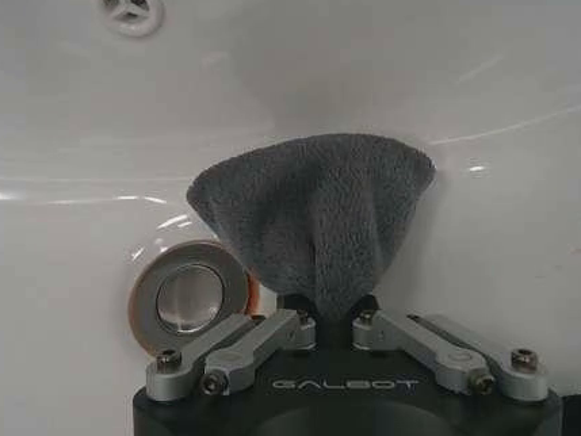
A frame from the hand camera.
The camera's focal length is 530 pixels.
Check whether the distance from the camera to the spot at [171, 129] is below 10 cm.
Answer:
No.
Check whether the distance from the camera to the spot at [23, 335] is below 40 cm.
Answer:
Yes.
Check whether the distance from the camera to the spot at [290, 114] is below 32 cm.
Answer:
Yes.
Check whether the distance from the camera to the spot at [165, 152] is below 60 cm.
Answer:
Yes.
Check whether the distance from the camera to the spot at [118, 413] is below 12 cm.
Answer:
No.
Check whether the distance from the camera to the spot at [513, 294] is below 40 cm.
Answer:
Yes.
